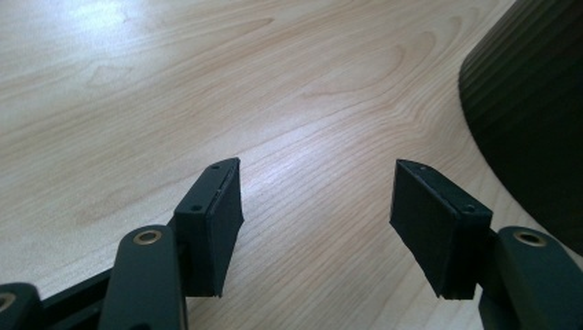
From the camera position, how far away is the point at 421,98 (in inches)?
7.57

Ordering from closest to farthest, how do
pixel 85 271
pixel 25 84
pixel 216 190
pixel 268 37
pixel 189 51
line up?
pixel 216 190
pixel 85 271
pixel 25 84
pixel 189 51
pixel 268 37

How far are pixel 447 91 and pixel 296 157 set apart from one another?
128 millimetres

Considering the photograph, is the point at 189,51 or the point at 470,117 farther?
the point at 470,117

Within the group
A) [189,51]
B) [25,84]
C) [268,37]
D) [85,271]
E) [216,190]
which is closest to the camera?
[216,190]

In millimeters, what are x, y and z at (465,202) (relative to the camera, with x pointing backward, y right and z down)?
(-72, 42, 9)

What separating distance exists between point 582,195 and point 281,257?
154 mm

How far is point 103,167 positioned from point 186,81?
0.185ft

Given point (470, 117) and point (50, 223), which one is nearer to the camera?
point (50, 223)

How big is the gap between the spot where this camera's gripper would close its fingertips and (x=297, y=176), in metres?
0.028

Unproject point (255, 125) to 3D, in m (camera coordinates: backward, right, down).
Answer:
(-0.147, -0.018, -0.019)

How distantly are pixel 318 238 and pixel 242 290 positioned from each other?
0.124 feet

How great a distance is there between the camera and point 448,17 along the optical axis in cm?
25.3

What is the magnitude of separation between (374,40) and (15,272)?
0.221 meters

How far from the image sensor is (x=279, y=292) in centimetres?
11.5

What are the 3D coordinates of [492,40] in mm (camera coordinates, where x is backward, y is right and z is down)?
(-191, 130, -81)

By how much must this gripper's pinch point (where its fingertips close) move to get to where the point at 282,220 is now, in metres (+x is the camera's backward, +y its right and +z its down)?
(-0.015, -0.013, 0.016)

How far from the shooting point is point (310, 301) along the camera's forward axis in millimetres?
116

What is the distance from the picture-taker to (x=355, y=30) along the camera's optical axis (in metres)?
0.207

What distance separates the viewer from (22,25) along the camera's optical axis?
13.8cm

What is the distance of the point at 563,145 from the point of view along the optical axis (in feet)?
0.488

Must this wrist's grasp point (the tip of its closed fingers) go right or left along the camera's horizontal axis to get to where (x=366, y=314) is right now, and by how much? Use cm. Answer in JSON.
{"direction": "right", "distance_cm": 2.1}

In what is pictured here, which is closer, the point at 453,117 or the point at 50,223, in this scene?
the point at 50,223

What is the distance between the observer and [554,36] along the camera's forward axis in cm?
14.9

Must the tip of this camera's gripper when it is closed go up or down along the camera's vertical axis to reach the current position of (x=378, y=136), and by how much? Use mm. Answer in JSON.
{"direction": "up", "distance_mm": 23}

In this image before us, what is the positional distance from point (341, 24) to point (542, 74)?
0.120 meters

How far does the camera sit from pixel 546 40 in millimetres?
152
